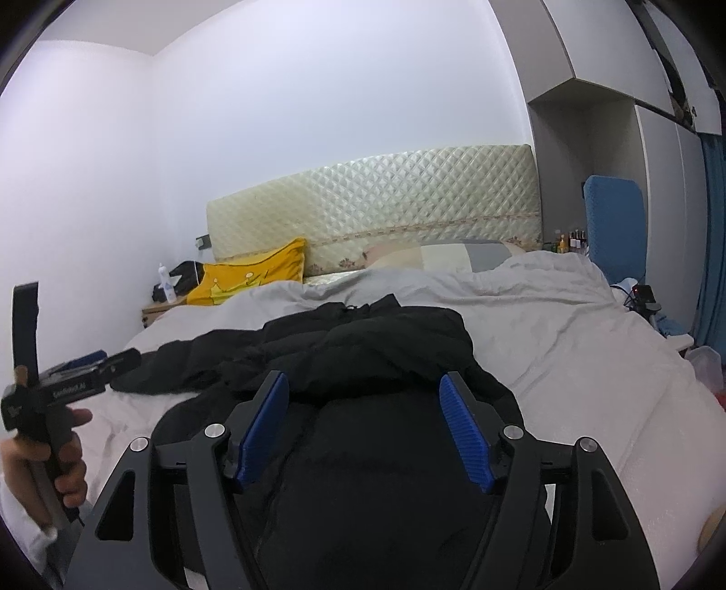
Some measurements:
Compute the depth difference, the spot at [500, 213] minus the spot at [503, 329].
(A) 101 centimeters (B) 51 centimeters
B

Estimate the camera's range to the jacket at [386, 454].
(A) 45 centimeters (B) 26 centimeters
B

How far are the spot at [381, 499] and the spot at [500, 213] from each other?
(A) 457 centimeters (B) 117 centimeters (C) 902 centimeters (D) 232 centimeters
B

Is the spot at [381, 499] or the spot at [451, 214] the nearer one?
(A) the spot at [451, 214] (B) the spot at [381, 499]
B

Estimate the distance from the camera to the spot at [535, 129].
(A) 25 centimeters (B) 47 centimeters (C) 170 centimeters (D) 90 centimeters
D

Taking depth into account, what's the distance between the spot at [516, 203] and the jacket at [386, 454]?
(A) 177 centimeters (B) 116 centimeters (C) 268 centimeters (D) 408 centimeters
B

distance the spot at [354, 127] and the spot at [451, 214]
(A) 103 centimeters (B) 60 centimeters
B

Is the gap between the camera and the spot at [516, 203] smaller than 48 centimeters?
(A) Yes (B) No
B

